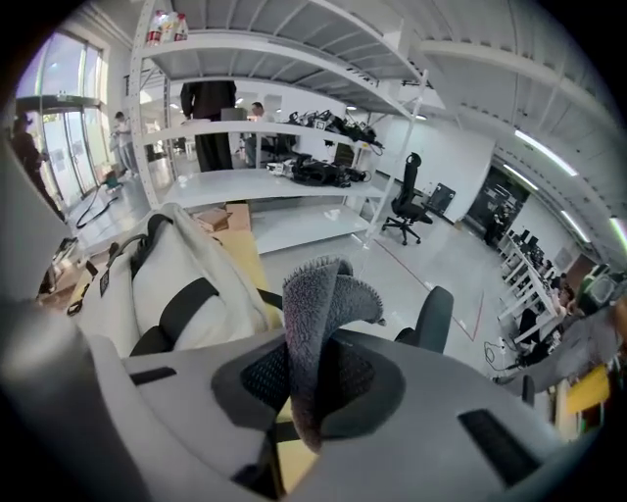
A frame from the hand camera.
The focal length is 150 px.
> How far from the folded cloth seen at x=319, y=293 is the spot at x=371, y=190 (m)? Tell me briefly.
Looks like 1.65 metres.
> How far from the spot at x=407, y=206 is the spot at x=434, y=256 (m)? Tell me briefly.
Looks like 0.96 metres.
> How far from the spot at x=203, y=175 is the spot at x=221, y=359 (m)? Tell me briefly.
Looks like 1.38 metres.
